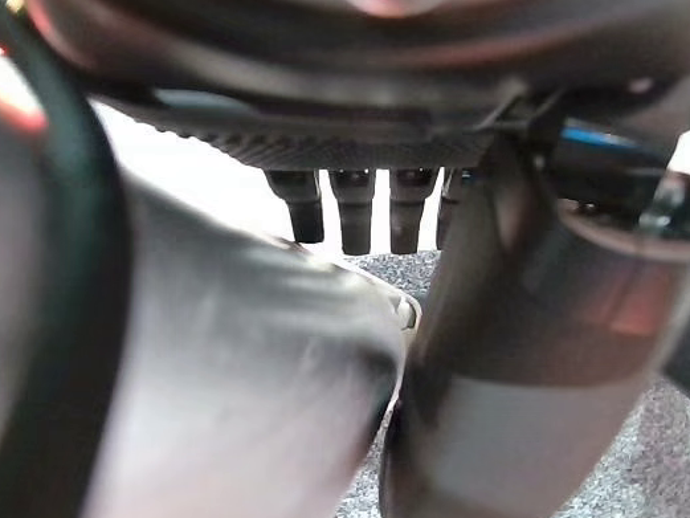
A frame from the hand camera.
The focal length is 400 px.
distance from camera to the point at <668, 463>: 44.7 cm
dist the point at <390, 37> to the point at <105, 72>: 4.0 cm
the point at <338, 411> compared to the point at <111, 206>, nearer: the point at <111, 206>
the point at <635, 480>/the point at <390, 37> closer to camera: the point at <390, 37>
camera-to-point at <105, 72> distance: 6.0 cm
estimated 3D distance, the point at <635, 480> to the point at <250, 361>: 59.6 cm
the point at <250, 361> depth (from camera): 6.5 cm
